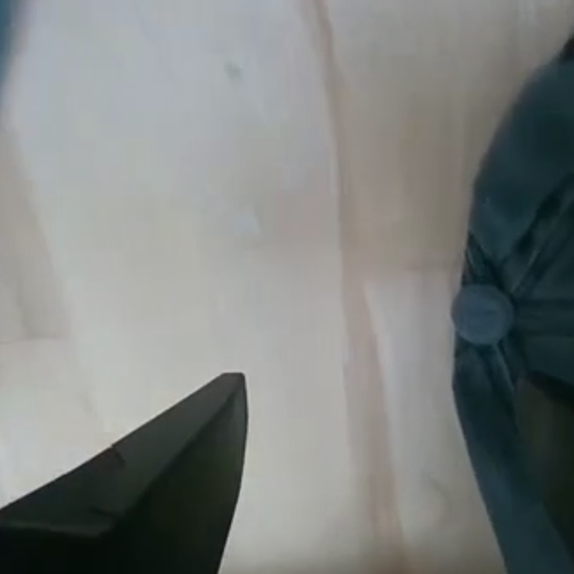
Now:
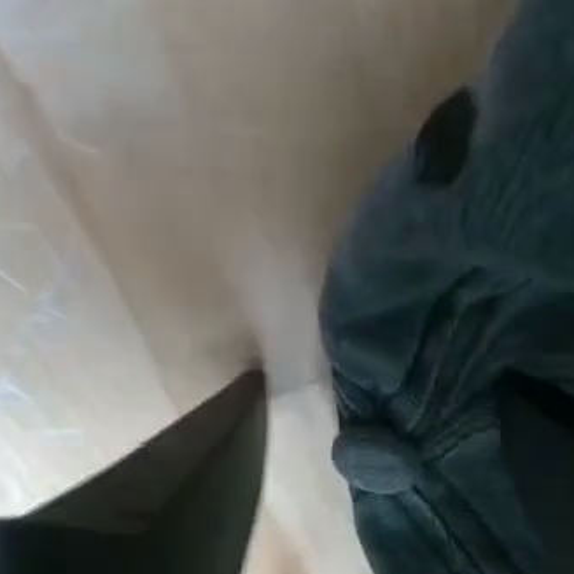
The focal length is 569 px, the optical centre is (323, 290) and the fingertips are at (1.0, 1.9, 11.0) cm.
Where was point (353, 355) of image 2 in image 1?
[490, 213]
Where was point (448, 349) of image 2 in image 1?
[550, 236]
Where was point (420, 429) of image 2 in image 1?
[518, 294]
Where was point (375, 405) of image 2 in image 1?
[492, 267]
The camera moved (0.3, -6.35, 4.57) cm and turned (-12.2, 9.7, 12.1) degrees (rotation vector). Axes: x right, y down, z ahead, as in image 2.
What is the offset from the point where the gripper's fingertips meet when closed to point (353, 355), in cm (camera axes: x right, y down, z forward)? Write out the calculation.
Same point in image 1: (490, 213)
Lens distortion: small
Without the rotation = (490, 213) rotated by (12.2, -9.7, -12.1) degrees = (363, 65)
Shift in y = 65 − 355 = -290 px
Pixels from centre = 65 − 290 = -225 px
Depth = (focal length × move down − pixels from centre × move ahead) ÷ shift = (569 × (-6.35) − (-225) × 4.57) ÷ (-290) = (-3613.15 − (-1028.25)) ÷ (-290) = -2584.9 ÷ (-290) = 8.9 cm
Right of the camera = (x − centre x) × depth ÷ focal length = (353 − 323) × 8.9 ÷ 569 = 0.5 cm
Down from the camera = (y − centre y) × depth ÷ focal length = (355 − 290) × 8.9 ÷ 569 = 1.0 cm
Offset = (right, down, depth) − fingertips = (0.5, 1.0, 8.9) − (1.0, 1.9, 11.0) = (-0.5, -0.9, -2.1) cm
If I closed now, would that point be between the fingertips? maybe
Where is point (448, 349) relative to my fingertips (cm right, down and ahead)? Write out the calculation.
Same point in image 1: (550, 236)
Lens distortion: small
Without the rotation = (550, 236) rotated by (12.2, -9.7, -12.1) degrees = (425, 78)
Shift in y = 78 − 349 = -271 px
Pixels from centre = 78 − 290 = -212 px
Depth = (focal length × move down − pixels from centre × move ahead) ÷ shift = (569 × (-6.35) − (-212) × 4.57) ÷ (-271) = (-3613.15 − (-968.84)) ÷ (-271) = -2644.31 ÷ (-271) = 9.8 cm
Right of the camera = (x − centre x) × depth ÷ focal length = (448 − 323) × 9.8 ÷ 569 = 2.2 cm
Down from the camera = (y − centre y) × depth ÷ focal length = (349 − 290) × 9.8 ÷ 569 = 1.0 cm
Offset = (right, down, depth) − fingertips = (2.2, 1.0, 9.8) − (1.0, 1.9, 11.0) = (1.2, -0.9, -1.2) cm
If I closed now, would that point be between the fingertips? maybe
